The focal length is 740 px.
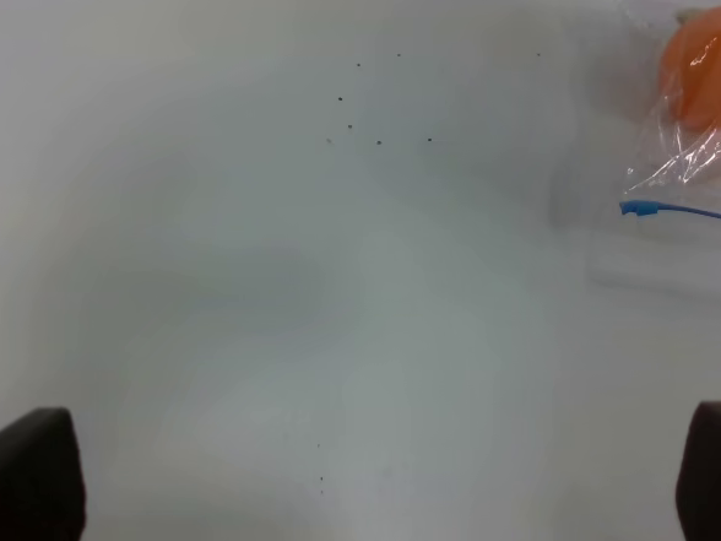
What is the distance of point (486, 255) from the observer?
0.434 metres

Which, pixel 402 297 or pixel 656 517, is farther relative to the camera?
pixel 402 297

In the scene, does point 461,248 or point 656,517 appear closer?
point 656,517

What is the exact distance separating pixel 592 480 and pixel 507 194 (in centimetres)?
17.8

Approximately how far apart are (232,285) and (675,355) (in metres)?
0.245

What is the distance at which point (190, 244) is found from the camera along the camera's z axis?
0.437 metres

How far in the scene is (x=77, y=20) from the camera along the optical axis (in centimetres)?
53.8

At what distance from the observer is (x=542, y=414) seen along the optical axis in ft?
1.257

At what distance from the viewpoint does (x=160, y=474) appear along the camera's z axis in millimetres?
366

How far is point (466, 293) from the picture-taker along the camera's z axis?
16.55 inches

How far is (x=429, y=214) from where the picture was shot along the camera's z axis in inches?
17.73

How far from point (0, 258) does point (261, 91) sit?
0.637 ft

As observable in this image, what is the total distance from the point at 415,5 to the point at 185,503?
38.2 cm

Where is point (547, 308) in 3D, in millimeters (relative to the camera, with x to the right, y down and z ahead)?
(104, 21, 416)

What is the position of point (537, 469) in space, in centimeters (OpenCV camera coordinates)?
(8.7, 9.8, 36.8)

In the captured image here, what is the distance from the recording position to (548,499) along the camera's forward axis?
1.182ft

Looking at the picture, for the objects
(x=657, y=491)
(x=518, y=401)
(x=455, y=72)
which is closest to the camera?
(x=657, y=491)

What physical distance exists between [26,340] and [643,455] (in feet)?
1.211

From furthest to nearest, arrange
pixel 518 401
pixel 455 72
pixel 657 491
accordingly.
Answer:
pixel 455 72
pixel 518 401
pixel 657 491

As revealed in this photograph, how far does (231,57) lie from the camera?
1.707ft

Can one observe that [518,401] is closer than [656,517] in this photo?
No

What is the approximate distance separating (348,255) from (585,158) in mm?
166

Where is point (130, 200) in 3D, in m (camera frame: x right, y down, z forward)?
(-0.139, -0.042, 0.454)
